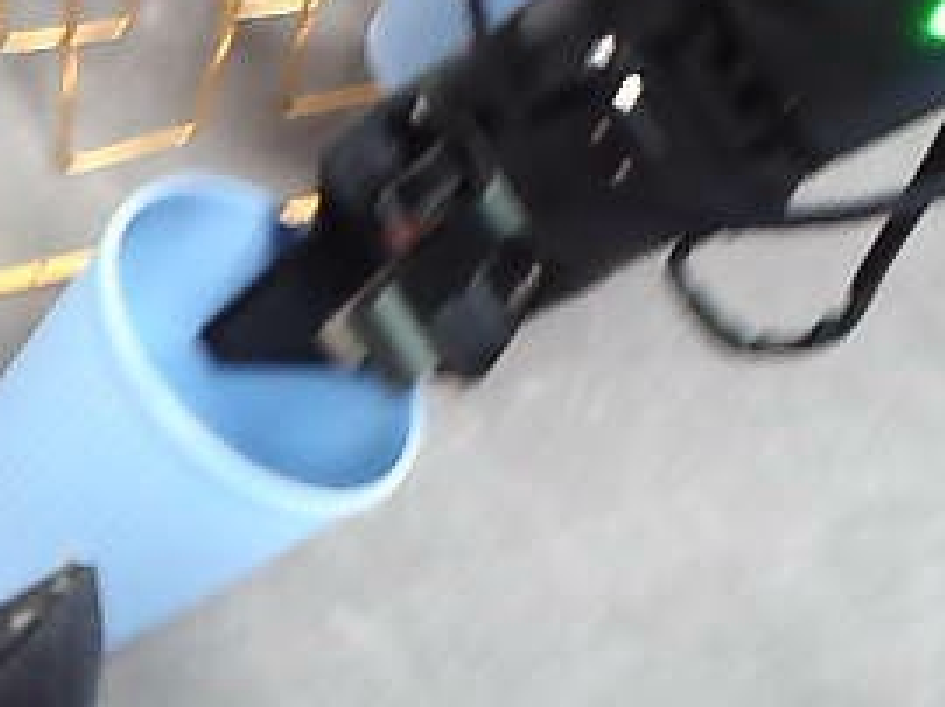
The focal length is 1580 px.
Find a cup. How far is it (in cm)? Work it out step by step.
Position in the image: (148, 460)
Edge pixels: (35, 332), (225, 583)
Apparent size = √((225 - 35)² + (583 - 332)²) = 315 px
Physical size ≈ 6.7 cm
Distance = focal length · physical size / apparent size = 1580 · 6.7 / 315 = 33.6 cm
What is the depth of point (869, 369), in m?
0.566
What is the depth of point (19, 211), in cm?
48.6
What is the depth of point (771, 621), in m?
0.483
